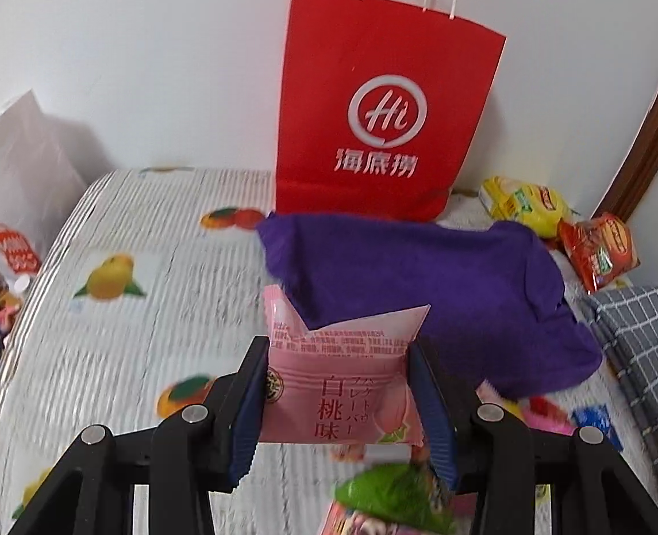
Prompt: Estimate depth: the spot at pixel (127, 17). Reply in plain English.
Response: That's 31.6 centimetres.

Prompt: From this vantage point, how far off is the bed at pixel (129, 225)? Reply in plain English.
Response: 39.2 centimetres.

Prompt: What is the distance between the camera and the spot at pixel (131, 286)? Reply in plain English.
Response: Looks like 32.9 centimetres.

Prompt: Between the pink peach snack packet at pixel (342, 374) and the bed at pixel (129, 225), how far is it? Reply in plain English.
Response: 39.3 centimetres

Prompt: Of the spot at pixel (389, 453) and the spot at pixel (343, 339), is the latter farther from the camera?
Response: no

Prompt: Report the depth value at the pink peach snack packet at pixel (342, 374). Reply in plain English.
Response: I'd say 10.7 centimetres.

